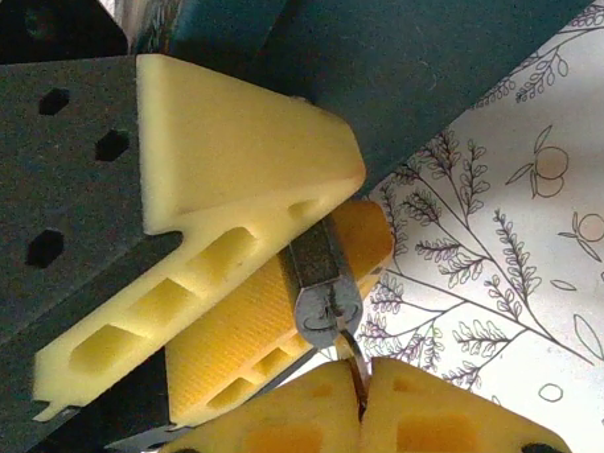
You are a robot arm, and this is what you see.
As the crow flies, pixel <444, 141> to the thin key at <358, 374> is ten centimetres.
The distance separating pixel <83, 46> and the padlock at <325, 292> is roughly eleven centimetres.
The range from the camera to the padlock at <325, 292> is nine centimetres.
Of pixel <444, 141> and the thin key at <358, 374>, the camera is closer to the thin key at <358, 374>.
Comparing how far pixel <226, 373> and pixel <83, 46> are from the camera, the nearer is pixel <226, 373>.
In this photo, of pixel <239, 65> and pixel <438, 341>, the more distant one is pixel <438, 341>.
